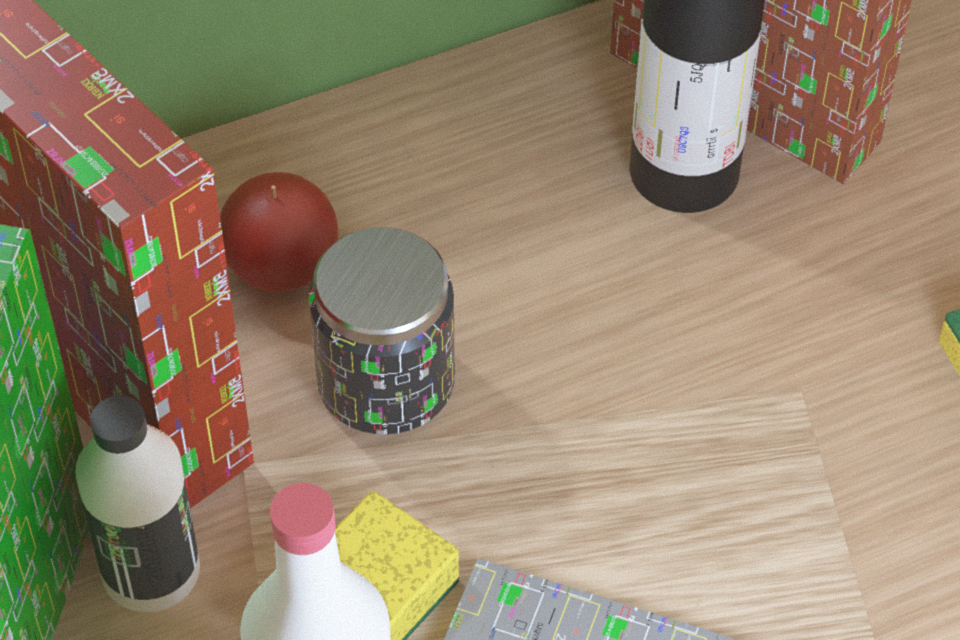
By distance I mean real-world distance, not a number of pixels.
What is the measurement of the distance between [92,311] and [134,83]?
0.280 metres

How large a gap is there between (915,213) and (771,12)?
17.6 centimetres

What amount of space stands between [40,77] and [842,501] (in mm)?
557

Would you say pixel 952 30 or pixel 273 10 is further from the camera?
pixel 952 30

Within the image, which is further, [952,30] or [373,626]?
[952,30]

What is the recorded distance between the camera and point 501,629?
55.17 inches

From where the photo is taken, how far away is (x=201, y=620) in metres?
1.420

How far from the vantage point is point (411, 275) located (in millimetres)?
1433

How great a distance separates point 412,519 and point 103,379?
203 millimetres

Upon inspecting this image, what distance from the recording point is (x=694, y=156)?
1555mm

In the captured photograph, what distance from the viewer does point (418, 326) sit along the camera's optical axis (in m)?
1.415

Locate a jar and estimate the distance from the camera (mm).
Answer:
(383, 330), 1409 mm

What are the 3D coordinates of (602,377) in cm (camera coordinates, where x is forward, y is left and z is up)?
(152.4, -7.9, -3.7)

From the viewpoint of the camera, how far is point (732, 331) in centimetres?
154.6

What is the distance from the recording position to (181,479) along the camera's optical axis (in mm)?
1351

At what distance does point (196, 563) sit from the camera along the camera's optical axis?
1.427 meters

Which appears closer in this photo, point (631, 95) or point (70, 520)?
point (70, 520)

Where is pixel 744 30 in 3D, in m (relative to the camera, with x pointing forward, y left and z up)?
(1.468, -0.164, 0.180)
